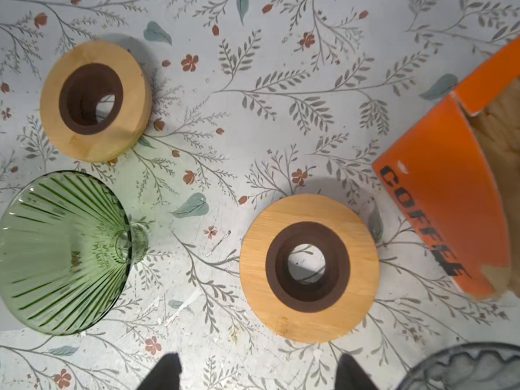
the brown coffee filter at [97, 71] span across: 9.8 cm
